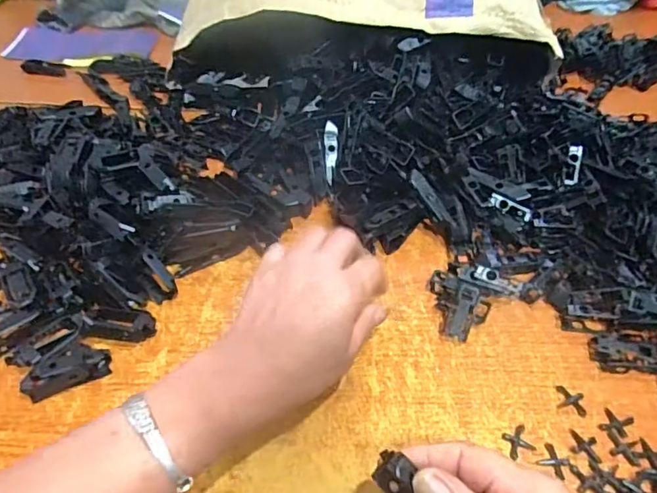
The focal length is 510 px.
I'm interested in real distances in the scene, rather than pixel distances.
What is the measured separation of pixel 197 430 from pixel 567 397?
0.25 m

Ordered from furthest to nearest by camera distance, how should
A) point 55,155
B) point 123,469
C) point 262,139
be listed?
point 262,139 > point 55,155 > point 123,469

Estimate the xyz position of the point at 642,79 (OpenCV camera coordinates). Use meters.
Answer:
(0.419, -0.223, 0.684)

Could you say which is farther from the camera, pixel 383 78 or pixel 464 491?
pixel 383 78

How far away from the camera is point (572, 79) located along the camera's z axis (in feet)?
2.26

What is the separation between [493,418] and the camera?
34.2cm

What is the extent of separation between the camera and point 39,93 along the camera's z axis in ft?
2.15

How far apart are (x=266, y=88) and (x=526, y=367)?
0.45 meters

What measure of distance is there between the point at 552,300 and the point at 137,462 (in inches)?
12.80

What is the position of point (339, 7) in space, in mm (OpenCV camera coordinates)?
(12, -257, 551)

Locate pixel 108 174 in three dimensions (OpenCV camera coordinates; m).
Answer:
(-0.193, -0.063, 0.448)

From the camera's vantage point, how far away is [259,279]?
1.114 ft

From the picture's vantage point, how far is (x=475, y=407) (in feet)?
1.14

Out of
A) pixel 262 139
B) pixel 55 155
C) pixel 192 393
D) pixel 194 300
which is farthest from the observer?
pixel 262 139

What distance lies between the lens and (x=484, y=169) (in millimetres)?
486

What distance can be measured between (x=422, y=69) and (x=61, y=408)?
0.47 m

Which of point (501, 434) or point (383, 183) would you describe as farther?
point (383, 183)

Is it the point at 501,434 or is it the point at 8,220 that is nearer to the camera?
the point at 501,434

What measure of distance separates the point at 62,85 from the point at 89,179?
31.0cm

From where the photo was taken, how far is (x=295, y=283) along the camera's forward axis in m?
0.32

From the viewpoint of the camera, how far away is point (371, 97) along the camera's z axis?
0.54 meters

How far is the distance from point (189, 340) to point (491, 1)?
479mm

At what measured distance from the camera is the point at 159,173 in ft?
1.45
